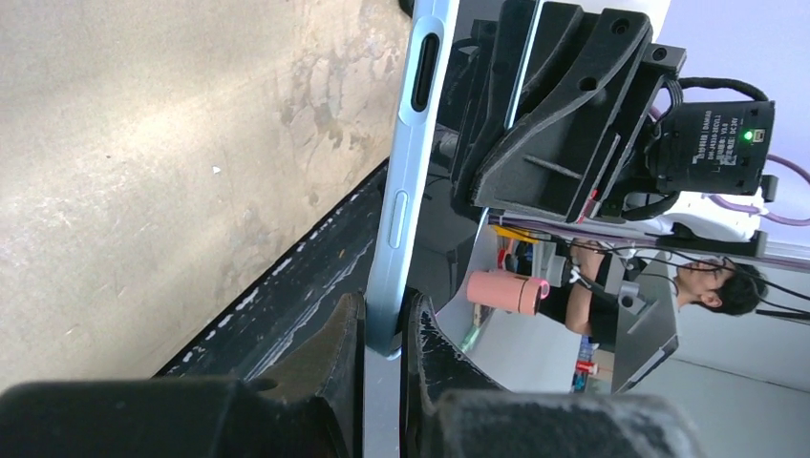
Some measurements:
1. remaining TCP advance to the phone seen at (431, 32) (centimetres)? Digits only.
2.9
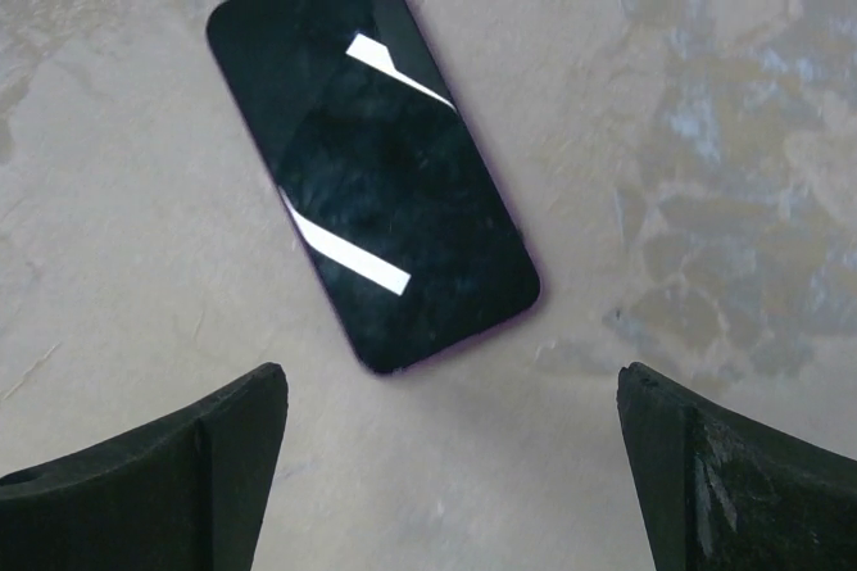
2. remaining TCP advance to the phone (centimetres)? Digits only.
7.0
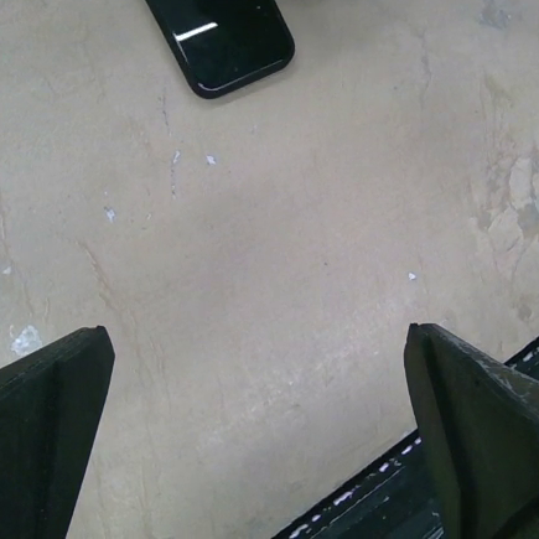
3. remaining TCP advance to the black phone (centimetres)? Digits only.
26.0
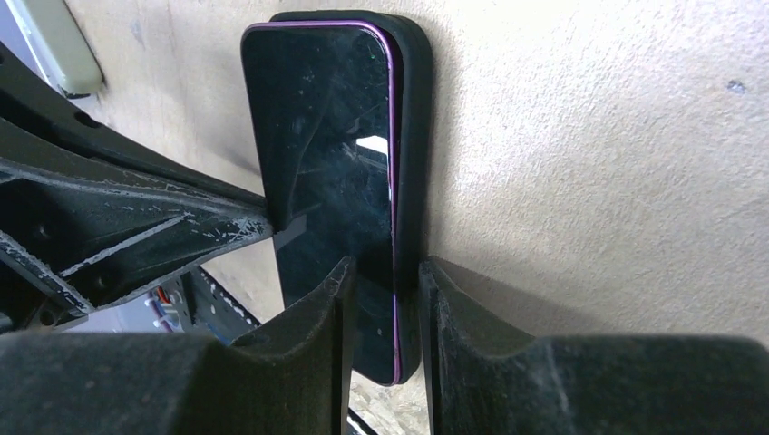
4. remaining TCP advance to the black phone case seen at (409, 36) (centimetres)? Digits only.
2.8
